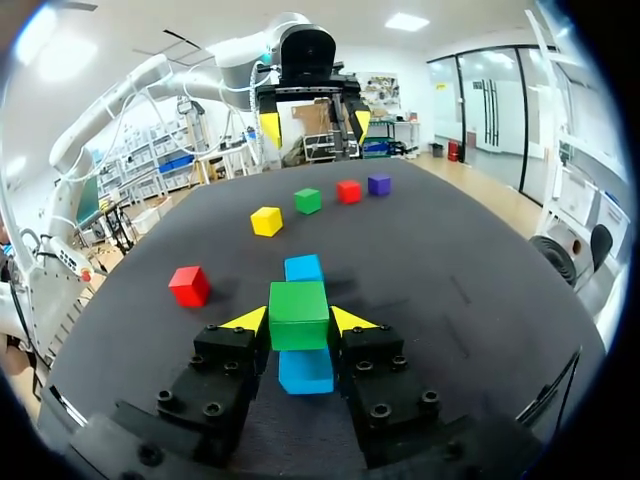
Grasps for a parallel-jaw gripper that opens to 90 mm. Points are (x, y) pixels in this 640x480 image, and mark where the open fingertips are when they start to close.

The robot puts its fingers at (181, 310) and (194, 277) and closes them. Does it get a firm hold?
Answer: Yes

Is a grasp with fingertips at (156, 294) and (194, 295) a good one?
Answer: No

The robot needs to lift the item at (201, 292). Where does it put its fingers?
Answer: [[171, 295], [215, 296]]

